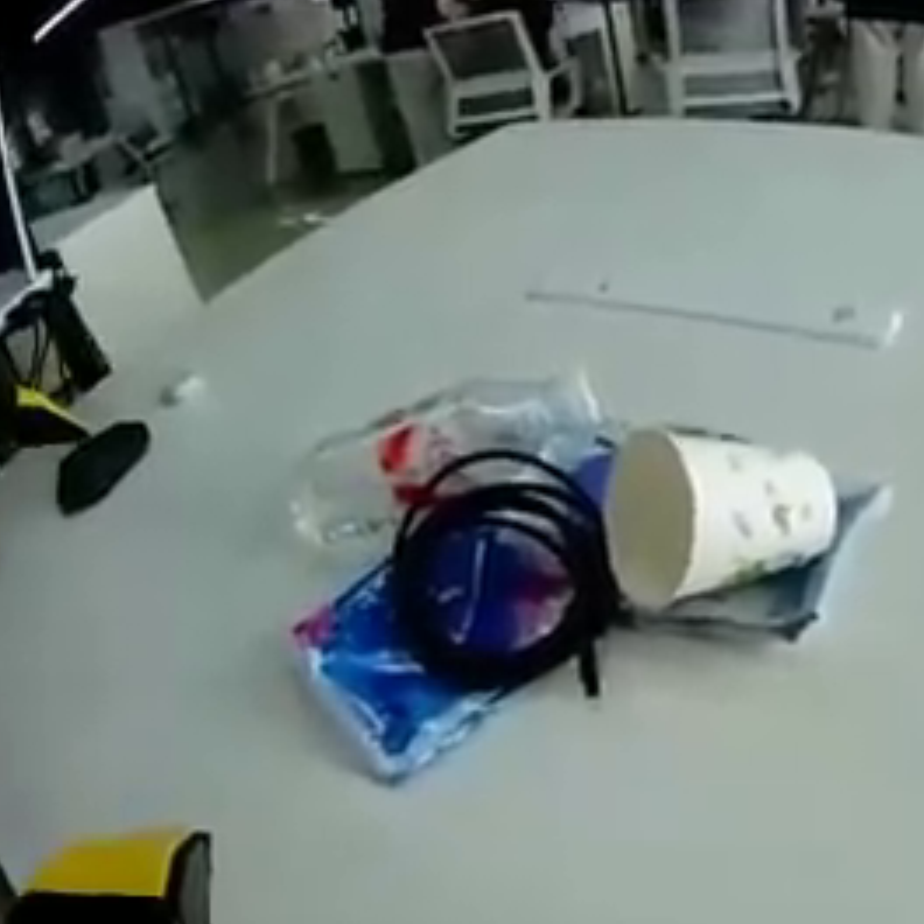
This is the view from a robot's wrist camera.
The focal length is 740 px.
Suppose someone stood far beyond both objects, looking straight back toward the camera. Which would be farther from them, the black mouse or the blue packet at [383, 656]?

The blue packet

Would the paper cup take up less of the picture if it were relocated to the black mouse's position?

Yes

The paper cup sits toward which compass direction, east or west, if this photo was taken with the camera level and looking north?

East

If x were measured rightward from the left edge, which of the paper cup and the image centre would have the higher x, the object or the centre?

The object

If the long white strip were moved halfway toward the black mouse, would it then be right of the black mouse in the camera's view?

Yes

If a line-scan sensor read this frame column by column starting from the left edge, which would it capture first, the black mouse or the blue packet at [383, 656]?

The black mouse

